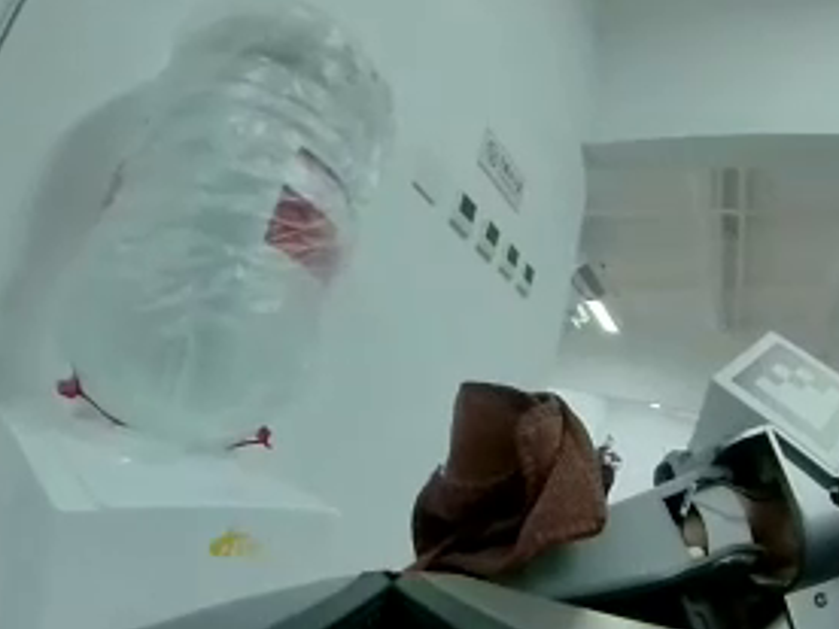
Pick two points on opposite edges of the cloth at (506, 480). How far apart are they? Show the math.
Real span ≈ 6.6 cm
Endpoints: (430, 480), (603, 480)
Span in the image = 603 - 430 = 173 px
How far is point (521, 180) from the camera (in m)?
1.25
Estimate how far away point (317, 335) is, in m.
0.45
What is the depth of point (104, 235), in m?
0.35
